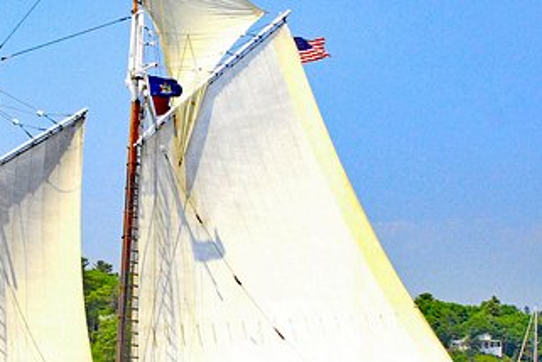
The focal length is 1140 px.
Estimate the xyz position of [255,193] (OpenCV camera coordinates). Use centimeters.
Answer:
(-62, 51, 4613)

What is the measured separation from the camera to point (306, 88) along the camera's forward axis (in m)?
46.7

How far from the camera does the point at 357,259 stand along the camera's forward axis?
4560 cm

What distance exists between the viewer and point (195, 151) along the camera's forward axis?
152 feet

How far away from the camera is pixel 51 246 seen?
4645 centimetres

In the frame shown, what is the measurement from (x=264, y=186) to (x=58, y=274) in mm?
9226

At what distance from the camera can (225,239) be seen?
46063mm

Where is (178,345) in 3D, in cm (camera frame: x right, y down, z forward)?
(-375, 665, 4599)

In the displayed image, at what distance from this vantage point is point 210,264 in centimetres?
4608

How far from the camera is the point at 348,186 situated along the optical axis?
46.2 metres

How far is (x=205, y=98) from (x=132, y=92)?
3474 mm

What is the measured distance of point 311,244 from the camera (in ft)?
150

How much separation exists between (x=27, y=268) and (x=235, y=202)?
352 inches

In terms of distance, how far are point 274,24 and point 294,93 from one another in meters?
2.93

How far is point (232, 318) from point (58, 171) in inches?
370

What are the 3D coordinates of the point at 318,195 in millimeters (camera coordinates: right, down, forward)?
(1867, 570, 45959)

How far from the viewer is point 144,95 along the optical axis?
47.3 meters

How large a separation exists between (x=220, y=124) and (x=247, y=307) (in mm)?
7418
